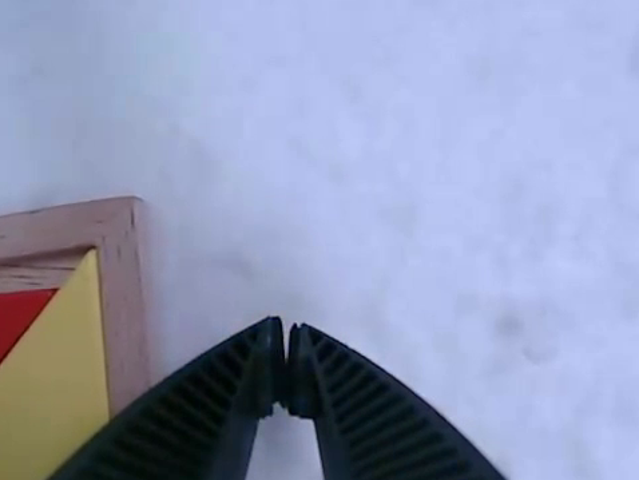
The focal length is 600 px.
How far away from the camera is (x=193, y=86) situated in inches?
5.70

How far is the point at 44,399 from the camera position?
133 mm

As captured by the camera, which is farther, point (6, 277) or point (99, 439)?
point (6, 277)

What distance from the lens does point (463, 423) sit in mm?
131

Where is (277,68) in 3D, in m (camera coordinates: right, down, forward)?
(-0.010, -0.041, 0.143)

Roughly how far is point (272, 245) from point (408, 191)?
0.034 meters

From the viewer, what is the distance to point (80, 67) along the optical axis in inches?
5.83

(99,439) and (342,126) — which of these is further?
(342,126)

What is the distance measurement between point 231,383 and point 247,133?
0.201 feet

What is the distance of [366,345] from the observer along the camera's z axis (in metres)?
0.135

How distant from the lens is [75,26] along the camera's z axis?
5.88 inches

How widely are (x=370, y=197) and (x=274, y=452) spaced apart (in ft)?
0.201

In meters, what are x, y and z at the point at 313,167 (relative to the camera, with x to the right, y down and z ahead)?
(-0.001, -0.017, 0.140)

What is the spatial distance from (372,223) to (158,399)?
0.061 m

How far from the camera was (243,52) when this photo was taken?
0.474 feet

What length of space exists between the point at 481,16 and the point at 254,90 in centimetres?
5.5

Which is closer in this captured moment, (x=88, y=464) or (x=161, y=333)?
(x=88, y=464)

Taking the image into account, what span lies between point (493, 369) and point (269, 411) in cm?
5.0

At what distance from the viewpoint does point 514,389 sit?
131 mm

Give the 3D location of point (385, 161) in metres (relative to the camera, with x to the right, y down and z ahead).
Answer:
(0.015, -0.018, 0.139)

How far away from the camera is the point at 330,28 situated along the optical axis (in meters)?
0.143
